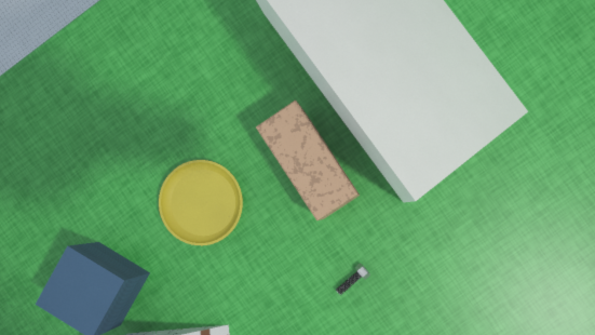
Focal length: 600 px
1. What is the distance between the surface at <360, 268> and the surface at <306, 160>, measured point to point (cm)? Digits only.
8
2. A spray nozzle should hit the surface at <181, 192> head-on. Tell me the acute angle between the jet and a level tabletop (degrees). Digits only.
90
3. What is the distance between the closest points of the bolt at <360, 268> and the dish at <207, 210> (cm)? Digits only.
8
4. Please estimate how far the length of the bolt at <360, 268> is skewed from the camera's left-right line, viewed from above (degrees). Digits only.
41
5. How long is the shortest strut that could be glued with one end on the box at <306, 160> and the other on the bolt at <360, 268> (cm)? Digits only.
4
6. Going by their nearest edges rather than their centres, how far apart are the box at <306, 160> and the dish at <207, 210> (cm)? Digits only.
3
